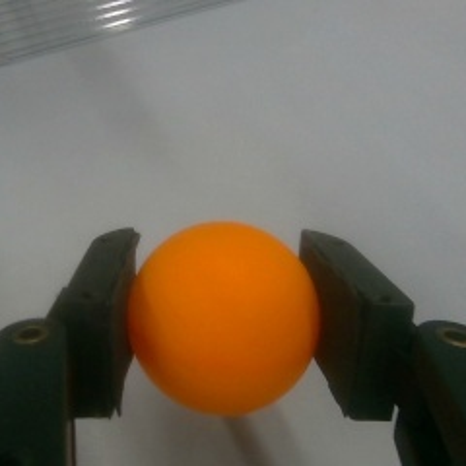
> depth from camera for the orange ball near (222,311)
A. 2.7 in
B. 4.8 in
A
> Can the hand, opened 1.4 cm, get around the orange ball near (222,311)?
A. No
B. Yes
A
